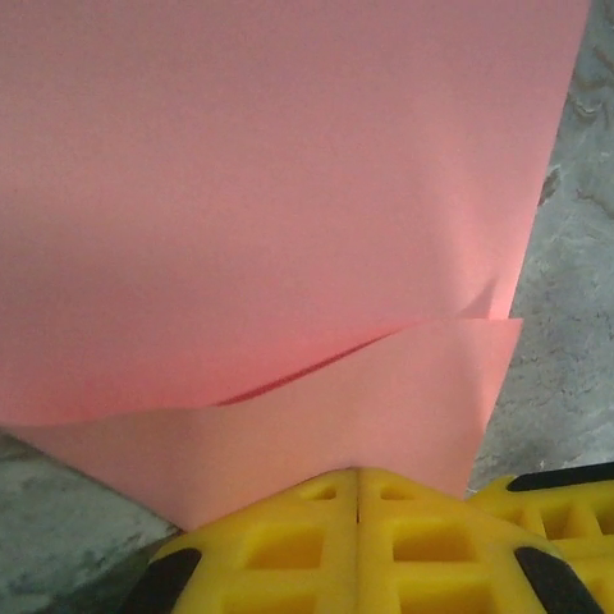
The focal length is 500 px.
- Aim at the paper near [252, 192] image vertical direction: up
